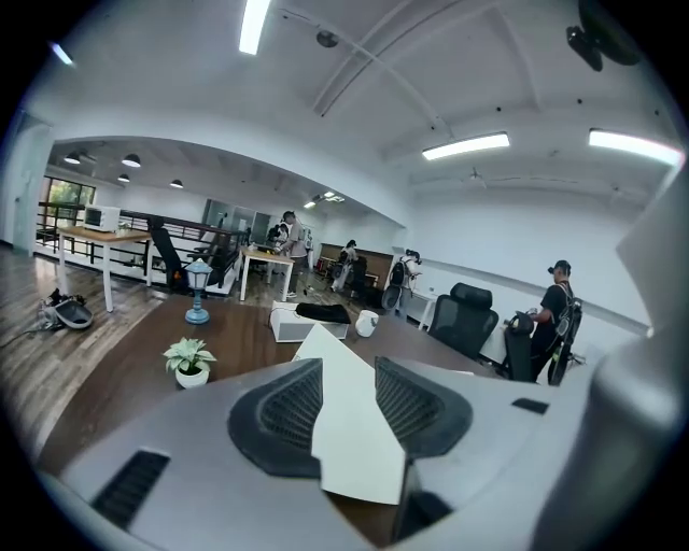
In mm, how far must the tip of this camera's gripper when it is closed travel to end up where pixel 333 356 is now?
256

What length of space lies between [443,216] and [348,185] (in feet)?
6.62

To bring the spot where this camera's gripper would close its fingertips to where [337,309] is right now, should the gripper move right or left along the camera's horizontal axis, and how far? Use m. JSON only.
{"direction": "left", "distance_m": 0.044}

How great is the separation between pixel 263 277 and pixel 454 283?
4.16m

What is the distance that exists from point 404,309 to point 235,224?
515.9 centimetres

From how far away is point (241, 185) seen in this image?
13.233 feet

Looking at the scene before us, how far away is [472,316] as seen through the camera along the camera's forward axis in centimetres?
106.6

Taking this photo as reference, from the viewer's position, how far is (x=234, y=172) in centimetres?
381.9

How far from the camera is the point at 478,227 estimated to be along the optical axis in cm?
236.9

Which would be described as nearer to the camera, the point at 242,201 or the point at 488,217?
the point at 488,217

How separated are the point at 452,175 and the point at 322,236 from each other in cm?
435.5

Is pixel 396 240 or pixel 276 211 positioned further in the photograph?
pixel 276 211

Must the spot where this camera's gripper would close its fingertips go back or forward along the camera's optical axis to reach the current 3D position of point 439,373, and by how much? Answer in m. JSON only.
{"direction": "back", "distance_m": 0.037}

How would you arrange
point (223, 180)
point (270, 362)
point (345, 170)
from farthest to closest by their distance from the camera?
1. point (223, 180)
2. point (345, 170)
3. point (270, 362)

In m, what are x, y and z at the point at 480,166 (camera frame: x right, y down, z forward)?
(2.249, -1.867, 1.957)

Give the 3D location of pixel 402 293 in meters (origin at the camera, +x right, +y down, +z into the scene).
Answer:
(0.936, 0.285, 2.685)

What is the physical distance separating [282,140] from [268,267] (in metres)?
2.49

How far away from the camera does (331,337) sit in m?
0.39

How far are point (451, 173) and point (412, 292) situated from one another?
243.3 cm

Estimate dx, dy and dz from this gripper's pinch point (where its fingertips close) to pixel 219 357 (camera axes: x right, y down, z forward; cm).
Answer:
(-30.5, 13.5, 18.6)

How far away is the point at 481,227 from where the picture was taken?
2322 mm

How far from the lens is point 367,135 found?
246.4 centimetres

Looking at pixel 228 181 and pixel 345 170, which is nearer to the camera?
pixel 345 170

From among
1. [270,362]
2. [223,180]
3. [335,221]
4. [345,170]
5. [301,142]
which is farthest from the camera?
[335,221]

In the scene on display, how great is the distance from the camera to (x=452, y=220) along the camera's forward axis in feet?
9.13

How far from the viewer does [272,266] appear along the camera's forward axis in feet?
11.17

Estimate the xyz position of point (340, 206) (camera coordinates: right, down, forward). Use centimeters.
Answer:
(-23.5, -254.2, 555.5)
